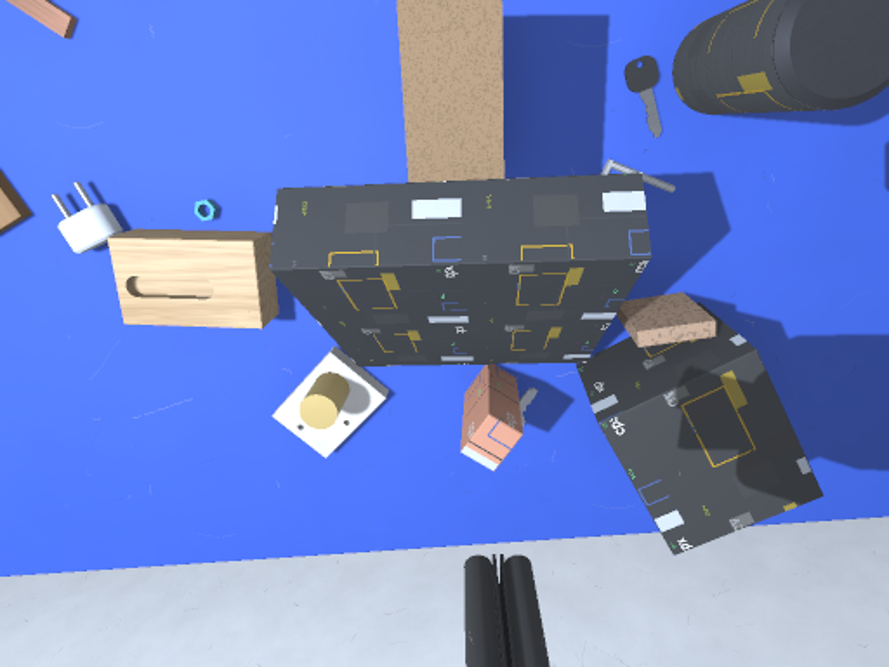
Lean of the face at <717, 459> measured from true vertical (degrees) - 90°
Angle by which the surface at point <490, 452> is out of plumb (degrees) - 90°
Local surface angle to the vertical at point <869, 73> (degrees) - 90°
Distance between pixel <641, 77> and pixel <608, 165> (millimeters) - 53 millimetres
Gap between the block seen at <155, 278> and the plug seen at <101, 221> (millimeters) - 6 millimetres
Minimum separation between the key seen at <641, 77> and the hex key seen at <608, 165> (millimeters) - 21 millimetres
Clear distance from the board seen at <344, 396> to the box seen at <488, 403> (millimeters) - 57 millimetres
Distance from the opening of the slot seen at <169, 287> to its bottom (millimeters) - 8 millimetres
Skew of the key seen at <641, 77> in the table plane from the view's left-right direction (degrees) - 70°
